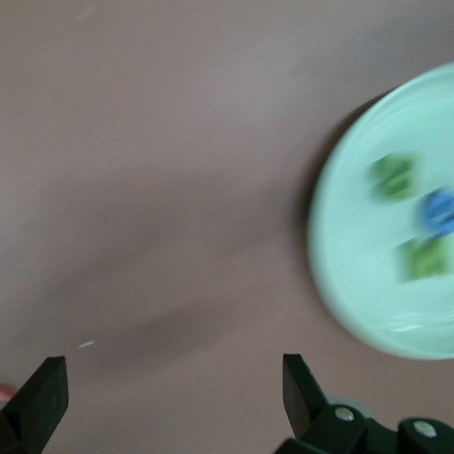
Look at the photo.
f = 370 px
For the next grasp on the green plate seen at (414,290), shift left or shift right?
right
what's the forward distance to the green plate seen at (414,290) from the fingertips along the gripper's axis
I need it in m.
0.106
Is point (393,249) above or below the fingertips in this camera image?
above
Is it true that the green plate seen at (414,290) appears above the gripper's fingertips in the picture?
yes
